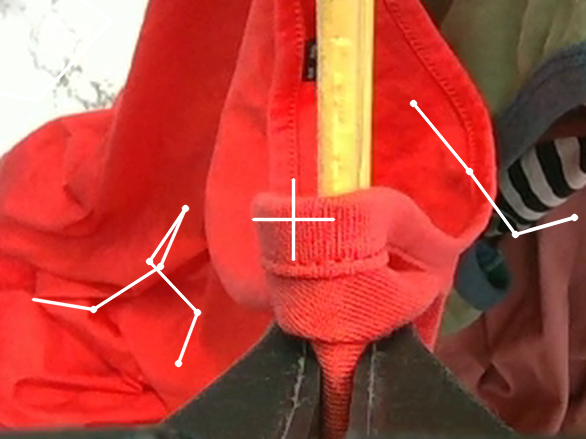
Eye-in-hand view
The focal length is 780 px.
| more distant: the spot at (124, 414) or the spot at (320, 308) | the spot at (124, 414) |
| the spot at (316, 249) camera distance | 97 millimeters |
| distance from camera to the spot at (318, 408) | 88 millimeters |
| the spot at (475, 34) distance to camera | 264 millimeters |
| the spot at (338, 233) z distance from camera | 96 millimeters |
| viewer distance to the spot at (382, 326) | 102 millimeters |
